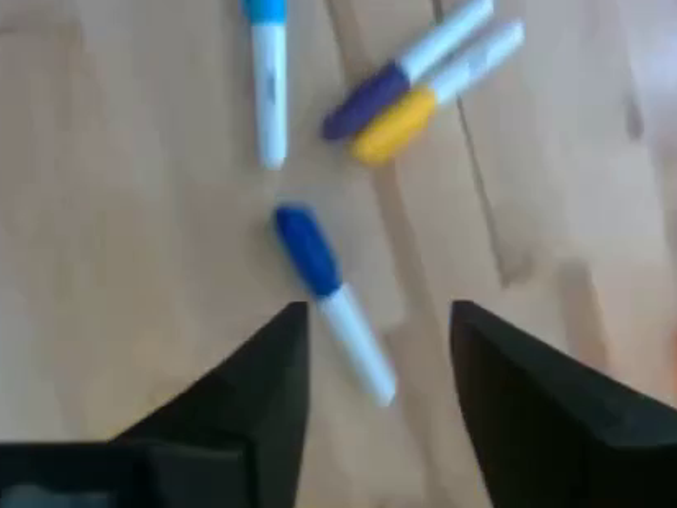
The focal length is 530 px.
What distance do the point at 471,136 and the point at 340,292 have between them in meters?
0.085

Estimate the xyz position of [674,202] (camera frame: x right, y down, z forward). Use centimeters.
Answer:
(15.8, -2.4, 24.9)

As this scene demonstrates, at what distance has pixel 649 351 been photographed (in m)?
0.254

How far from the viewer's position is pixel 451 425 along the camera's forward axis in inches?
9.19

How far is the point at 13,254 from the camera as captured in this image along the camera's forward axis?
0.617 feet

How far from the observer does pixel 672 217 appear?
0.250 meters

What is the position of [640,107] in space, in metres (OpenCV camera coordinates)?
(0.137, -0.067, 0.241)

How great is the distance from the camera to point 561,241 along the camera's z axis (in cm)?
23.8

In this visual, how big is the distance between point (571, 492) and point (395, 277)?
0.518 feet

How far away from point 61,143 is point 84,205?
0.91 inches

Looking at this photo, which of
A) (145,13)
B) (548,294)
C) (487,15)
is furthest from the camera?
(548,294)

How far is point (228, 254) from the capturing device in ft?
0.674

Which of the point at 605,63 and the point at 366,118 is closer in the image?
the point at 366,118

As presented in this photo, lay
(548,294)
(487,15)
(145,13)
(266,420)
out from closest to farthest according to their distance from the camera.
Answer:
1. (266,420)
2. (145,13)
3. (487,15)
4. (548,294)

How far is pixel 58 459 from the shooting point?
0.116 ft

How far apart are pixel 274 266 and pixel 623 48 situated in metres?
0.183

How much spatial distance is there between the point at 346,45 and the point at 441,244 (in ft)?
0.293

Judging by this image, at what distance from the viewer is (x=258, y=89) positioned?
0.195m

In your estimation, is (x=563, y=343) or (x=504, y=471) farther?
(x=563, y=343)

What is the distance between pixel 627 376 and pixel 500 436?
0.204 m

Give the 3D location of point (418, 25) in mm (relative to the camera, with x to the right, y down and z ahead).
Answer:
(32, -92, 214)

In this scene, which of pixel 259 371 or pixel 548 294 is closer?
pixel 259 371

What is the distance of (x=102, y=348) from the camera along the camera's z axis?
0.198 meters
